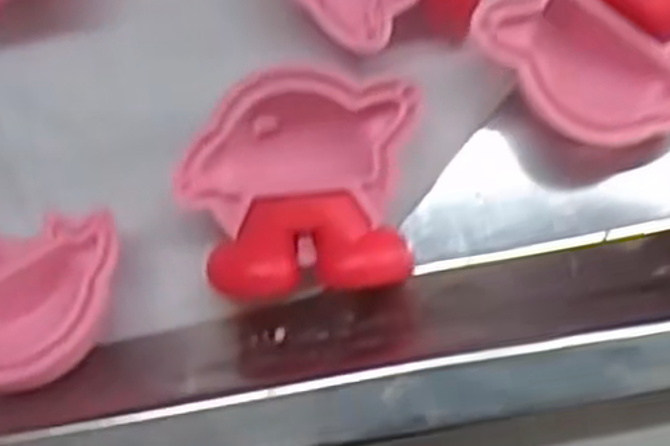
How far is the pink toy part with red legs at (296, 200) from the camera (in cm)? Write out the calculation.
Edges: (175, 186), (391, 186)
Physical size ≈ 3.3 cm
Apparent size = 391 − 175 = 216 px
Focal length ≈ 930 px
Distance = focal length × physical size ÷ apparent size = 930 × 3.3 ÷ 216 = 14.2 cm
